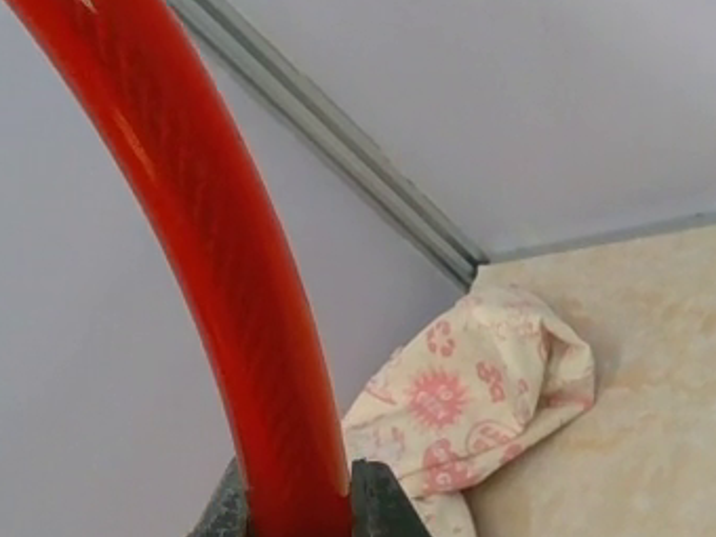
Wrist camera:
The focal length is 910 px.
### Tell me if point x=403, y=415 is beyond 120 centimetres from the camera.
no

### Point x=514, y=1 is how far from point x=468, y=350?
Straight line: 24.3 centimetres.

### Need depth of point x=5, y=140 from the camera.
65.1 centimetres.

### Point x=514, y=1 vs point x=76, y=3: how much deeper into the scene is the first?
My estimate is 54.8 centimetres.

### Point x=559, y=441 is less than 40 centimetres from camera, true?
no

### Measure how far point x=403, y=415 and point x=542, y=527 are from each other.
Roughly 13.8 centimetres.

